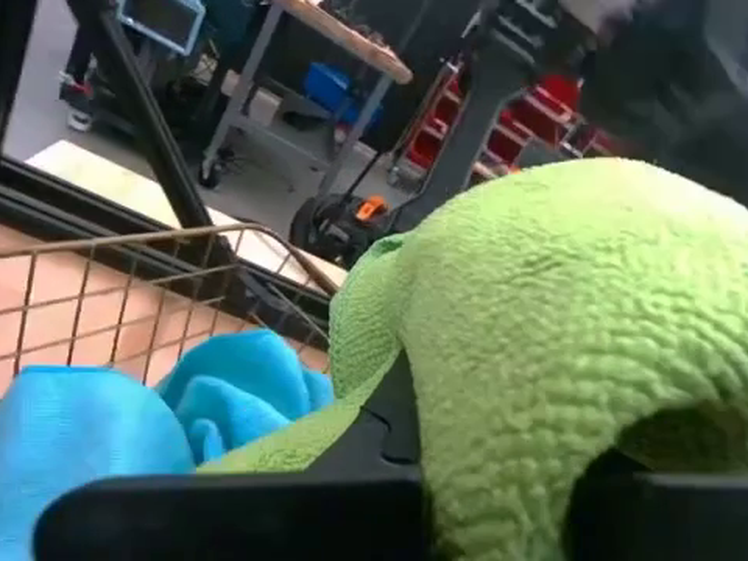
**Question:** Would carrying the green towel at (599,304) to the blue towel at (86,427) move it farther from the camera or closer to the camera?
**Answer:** farther

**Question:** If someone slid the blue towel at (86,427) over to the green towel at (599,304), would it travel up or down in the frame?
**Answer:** up

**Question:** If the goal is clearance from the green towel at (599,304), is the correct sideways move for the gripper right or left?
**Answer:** left

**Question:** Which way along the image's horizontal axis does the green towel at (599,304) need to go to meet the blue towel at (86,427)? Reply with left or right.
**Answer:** left

